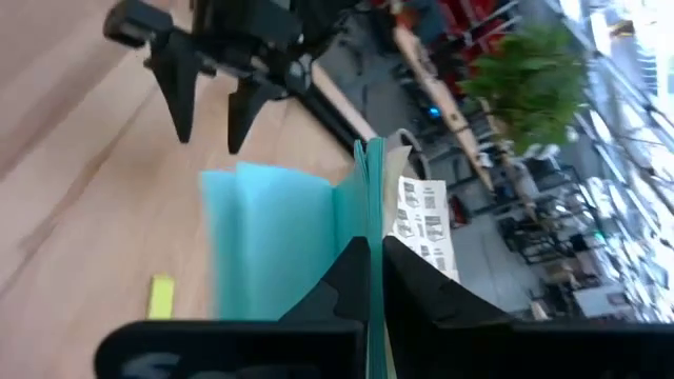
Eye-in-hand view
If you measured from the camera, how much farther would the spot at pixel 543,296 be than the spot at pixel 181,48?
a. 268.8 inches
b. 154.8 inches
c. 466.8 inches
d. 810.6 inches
b
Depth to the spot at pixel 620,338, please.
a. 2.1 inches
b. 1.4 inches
b
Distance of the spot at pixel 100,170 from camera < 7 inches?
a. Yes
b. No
b
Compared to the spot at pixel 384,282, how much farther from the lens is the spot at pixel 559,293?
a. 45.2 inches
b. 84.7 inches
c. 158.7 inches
c
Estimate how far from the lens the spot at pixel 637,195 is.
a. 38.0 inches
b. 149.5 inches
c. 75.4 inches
b
